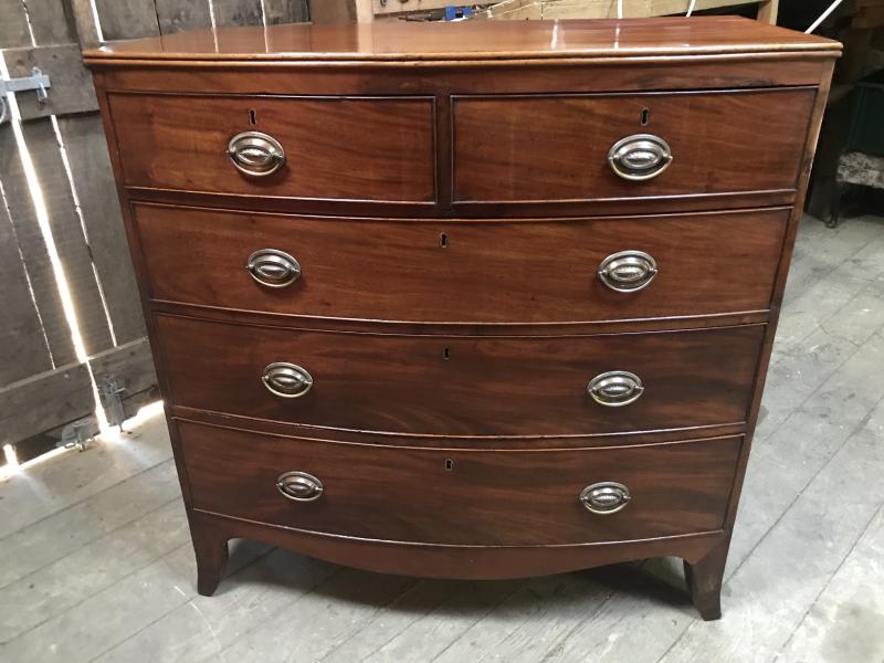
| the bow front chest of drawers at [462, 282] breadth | 1.00 m |
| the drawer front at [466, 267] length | 0.96 m |
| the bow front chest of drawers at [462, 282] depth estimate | 1.72 m |
